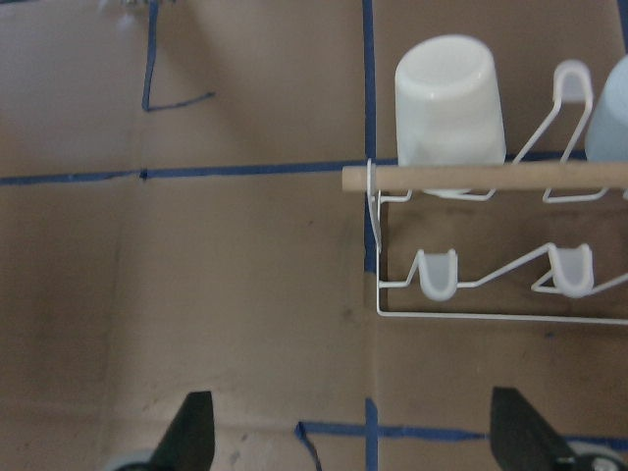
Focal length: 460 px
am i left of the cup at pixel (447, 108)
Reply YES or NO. YES
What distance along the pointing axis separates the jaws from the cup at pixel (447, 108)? About 0.119 meters.
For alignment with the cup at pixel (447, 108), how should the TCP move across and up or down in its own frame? 0.064 meters right; 0.119 meters up.
